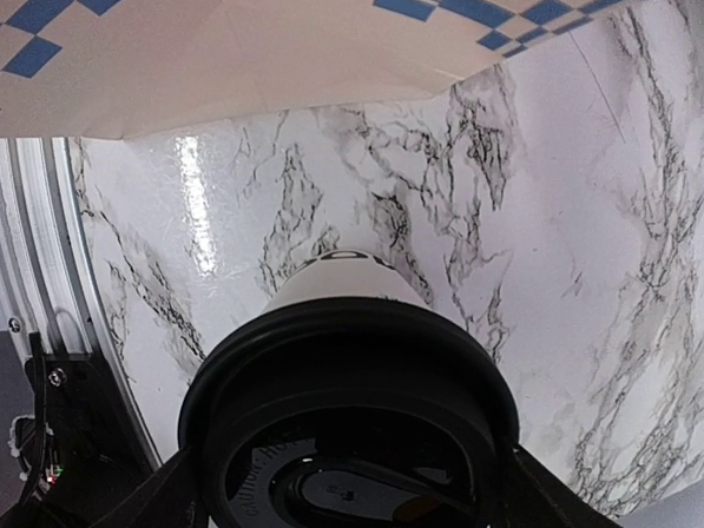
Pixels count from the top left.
### How far do you reckon the black lid at (349, 418) is from the spot at (153, 78)? Answer in centimeters.
around 12.2 centimetres

### How far do you reckon the spot at (537, 327) is from the spot at (432, 263)? Answer in centimeters.
around 7.4 centimetres

### How far do you reckon the spot at (564, 292) is from the spot at (86, 187)? Answer in centimeters.
around 26.1 centimetres

